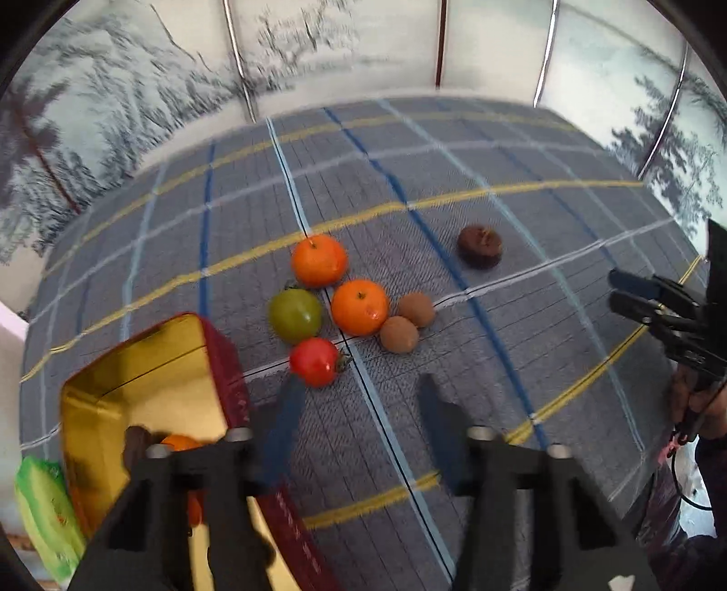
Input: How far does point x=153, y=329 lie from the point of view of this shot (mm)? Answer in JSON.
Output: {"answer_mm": 150}
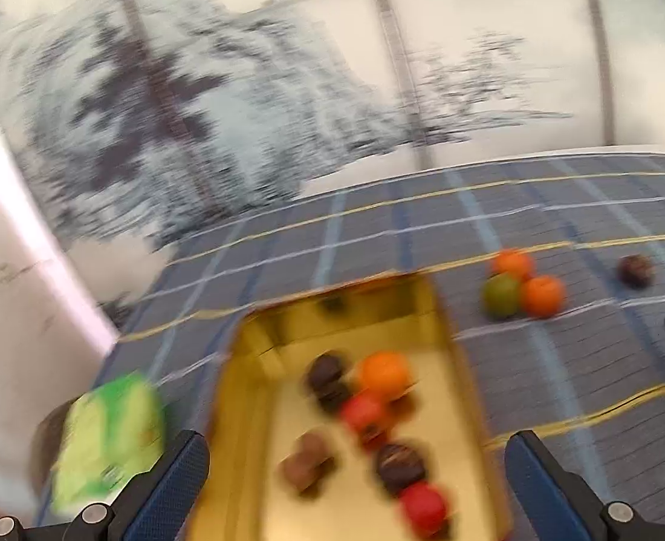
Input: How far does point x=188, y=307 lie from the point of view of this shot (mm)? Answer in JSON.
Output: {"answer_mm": 507}
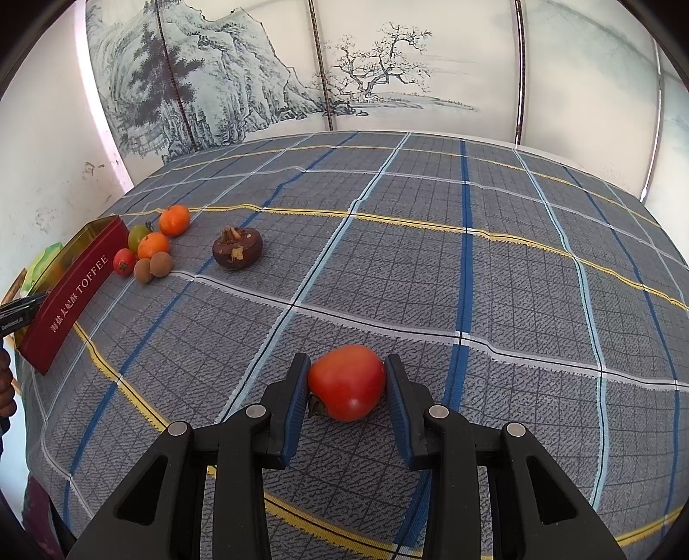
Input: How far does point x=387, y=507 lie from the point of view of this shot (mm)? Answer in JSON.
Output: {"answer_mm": 83}
